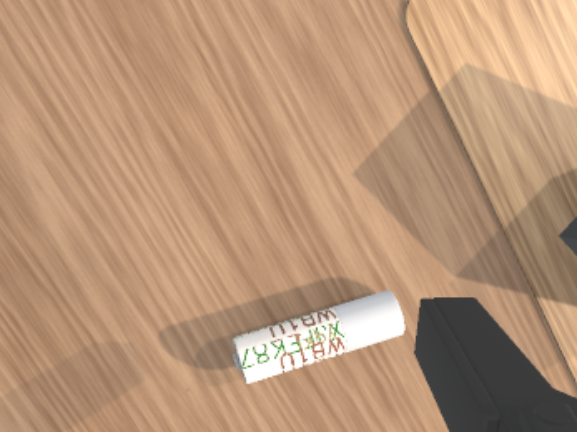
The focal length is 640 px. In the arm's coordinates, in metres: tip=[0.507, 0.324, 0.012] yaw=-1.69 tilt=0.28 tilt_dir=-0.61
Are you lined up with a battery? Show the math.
Battery: pixel (318, 336)
Going straight down, the gripper lands at: (187, 271)
Error right in the image ≈ 0.036 m
Error up in the image ≈ -0.018 m
Image right, in the arm's axes = (cos(yaw), sin(yaw)) = (cos(-1.69), sin(-1.69)) = (-0.119, -0.993)
Image up, in the arm's axes = (-sin(yaw), cos(yaw)) = (0.993, -0.119)
Move = error right × image right + error up × image up = 0.036 × (-0.119, -0.993) + (-0.018) × (0.993, -0.119) = (-0.022, -0.034) m
New position = tip + move = (0.507, 0.324) + (-0.022, -0.034) = (0.485, 0.290) m
Length of the move = √((-0.022)² + (-0.034)²) = 0.040 m
Lined up (within 0.02 m)? 0.040 ≥ 0.02, so no
